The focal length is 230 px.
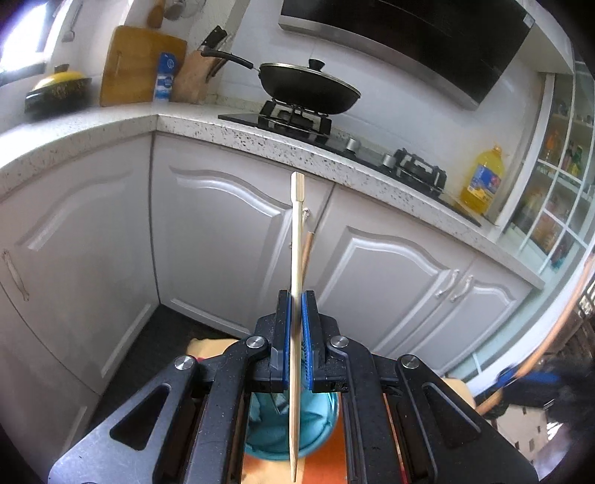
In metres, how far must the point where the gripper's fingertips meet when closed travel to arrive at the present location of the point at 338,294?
0.501

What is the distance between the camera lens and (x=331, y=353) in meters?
0.076

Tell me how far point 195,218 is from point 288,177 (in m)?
0.267

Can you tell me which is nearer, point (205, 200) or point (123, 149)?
point (123, 149)

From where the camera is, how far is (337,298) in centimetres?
61.5

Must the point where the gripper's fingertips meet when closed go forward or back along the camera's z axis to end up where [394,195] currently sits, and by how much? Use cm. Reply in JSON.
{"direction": "forward", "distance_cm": 28.8}

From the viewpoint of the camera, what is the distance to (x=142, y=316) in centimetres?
66.1

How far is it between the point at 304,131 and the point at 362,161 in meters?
0.222

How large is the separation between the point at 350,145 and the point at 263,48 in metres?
0.701

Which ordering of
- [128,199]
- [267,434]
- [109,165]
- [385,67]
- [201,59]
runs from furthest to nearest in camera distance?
[385,67] > [201,59] > [128,199] > [109,165] > [267,434]

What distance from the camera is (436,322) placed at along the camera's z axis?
62.7 cm

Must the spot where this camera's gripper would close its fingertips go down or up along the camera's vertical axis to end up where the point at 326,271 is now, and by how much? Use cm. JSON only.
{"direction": "down", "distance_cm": 3.7}

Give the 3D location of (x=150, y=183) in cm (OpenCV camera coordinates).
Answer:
(-38.3, -16.0, 51.0)

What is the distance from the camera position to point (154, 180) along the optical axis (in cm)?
50.2

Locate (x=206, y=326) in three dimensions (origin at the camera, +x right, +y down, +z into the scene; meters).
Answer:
(-0.351, 0.334, 0.832)

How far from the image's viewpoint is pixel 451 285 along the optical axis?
0.528 m

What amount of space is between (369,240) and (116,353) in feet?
2.695

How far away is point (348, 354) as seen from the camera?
0.235ft

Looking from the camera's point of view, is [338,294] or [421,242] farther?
[338,294]

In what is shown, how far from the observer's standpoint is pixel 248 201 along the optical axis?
500mm

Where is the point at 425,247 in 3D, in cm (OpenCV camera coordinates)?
(31.9, 1.0, 49.2)

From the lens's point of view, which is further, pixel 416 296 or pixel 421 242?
pixel 416 296

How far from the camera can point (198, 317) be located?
2.527 feet

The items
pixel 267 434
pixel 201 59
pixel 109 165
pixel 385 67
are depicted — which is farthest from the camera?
pixel 385 67

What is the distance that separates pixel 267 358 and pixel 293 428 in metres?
0.079

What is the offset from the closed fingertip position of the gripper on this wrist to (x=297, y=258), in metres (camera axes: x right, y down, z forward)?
(0.002, -0.026, 0.004)

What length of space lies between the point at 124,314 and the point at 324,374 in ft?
2.430
